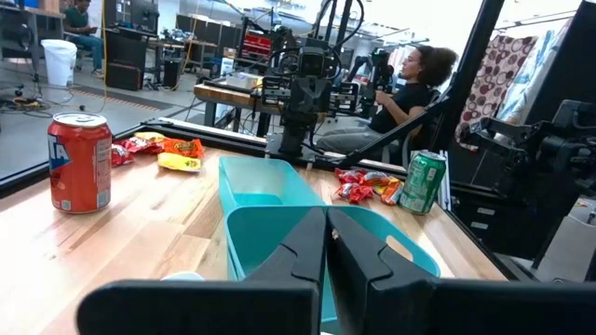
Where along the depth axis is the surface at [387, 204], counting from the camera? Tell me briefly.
The depth is 0.65 meters.
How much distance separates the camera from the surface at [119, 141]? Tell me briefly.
Estimated at 0.63 meters.
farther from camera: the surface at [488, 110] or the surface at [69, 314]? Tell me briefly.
The more distant is the surface at [488, 110].
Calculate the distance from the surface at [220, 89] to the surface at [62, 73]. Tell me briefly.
Just about 4.05 meters.
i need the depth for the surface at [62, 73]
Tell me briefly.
4.35 meters.
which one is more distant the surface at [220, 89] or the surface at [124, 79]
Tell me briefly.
It's the surface at [124, 79].
